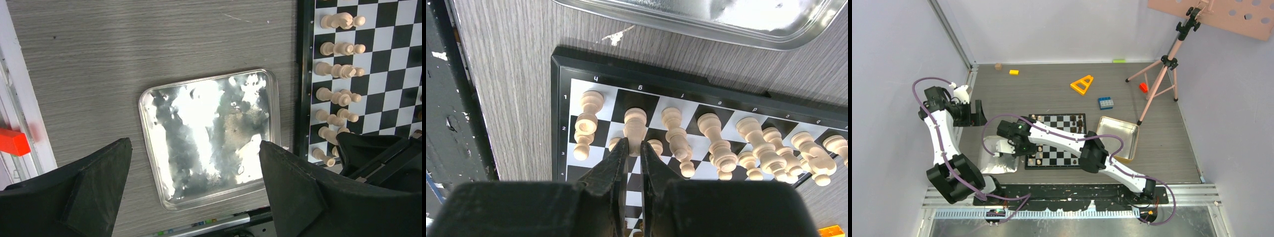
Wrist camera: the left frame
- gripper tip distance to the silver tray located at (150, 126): 17 cm
